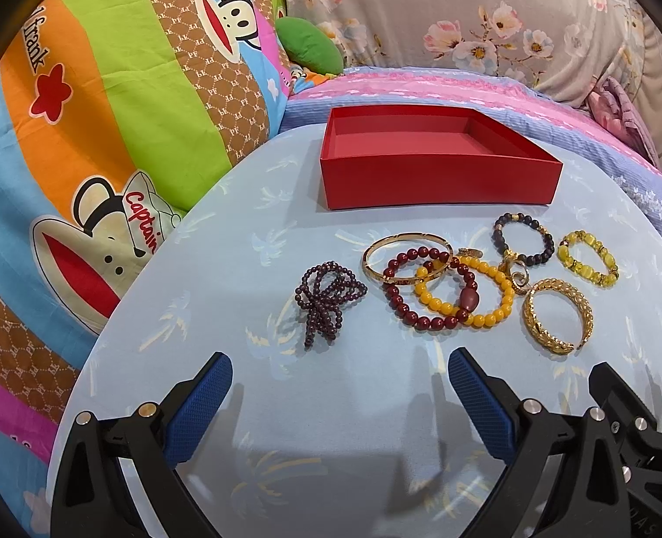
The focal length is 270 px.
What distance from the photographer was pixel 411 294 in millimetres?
164

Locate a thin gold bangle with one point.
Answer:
[373,254]

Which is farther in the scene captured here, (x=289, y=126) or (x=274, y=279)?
(x=289, y=126)

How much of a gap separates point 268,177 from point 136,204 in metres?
0.173

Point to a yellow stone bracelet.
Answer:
[565, 252]

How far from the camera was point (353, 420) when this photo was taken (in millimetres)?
113

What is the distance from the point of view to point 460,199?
0.220m

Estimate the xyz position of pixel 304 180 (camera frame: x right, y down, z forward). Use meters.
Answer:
(-0.030, -0.099, 0.290)

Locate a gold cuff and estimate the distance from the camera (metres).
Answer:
(539,328), 0.123 metres

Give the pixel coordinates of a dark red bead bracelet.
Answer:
(392, 291)

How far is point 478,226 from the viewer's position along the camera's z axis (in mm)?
200

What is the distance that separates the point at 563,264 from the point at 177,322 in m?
0.304

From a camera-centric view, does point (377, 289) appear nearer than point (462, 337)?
No

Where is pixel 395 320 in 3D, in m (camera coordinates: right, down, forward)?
(0.038, 0.030, 0.152)

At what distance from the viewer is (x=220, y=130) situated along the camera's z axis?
1.103 ft

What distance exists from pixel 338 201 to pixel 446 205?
98mm

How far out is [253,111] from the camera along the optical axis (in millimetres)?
388

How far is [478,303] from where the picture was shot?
0.142 metres

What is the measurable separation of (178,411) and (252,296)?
11.4 centimetres

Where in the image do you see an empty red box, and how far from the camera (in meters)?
[438, 189], 0.214 meters

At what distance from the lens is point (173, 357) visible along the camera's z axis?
14.7cm

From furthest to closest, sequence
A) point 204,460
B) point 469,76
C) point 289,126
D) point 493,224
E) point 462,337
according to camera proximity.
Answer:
point 469,76
point 289,126
point 493,224
point 462,337
point 204,460

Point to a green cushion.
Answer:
(310, 49)
